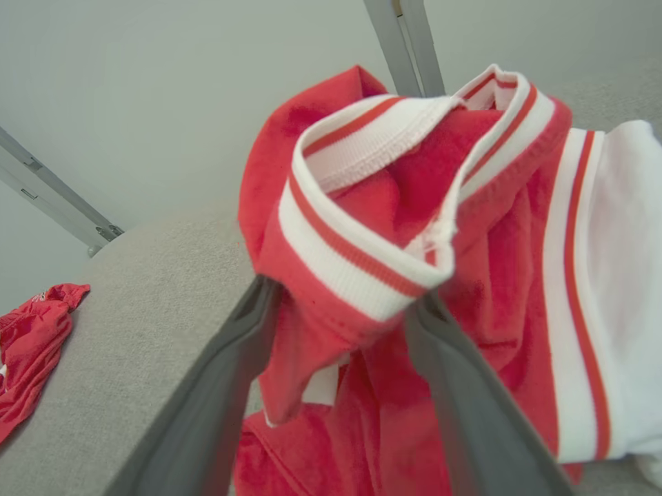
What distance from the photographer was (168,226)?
1.515 ft

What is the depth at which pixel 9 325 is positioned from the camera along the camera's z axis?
1.221 ft

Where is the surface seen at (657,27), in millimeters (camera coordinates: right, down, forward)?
(451, -305, 447)

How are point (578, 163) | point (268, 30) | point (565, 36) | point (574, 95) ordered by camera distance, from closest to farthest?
point (578, 163), point (574, 95), point (565, 36), point (268, 30)

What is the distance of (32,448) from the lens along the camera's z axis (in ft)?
0.910

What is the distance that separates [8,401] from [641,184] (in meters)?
0.500

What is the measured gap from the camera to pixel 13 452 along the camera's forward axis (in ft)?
0.941

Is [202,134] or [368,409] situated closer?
[368,409]

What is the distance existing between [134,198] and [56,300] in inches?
23.24

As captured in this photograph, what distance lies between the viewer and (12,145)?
0.841 m

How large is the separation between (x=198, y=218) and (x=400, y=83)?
1.327 ft

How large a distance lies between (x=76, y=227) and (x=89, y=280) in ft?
2.056

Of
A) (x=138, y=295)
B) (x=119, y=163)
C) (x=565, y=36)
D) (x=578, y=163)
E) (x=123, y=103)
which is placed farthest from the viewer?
(x=119, y=163)

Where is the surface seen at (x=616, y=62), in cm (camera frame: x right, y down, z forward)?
(42.2, -27.5, 48.9)

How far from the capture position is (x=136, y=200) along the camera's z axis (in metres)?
0.947

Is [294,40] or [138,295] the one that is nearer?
[138,295]

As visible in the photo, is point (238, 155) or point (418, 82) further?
point (238, 155)

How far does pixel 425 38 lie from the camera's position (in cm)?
52.4

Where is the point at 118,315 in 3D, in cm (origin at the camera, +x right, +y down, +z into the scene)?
(-22.1, 7.1, 34.9)

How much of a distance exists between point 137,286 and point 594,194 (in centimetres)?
40.7

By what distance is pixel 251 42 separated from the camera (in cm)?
57.4

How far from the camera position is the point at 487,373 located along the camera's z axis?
0.234 feet

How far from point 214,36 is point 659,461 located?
0.713 meters
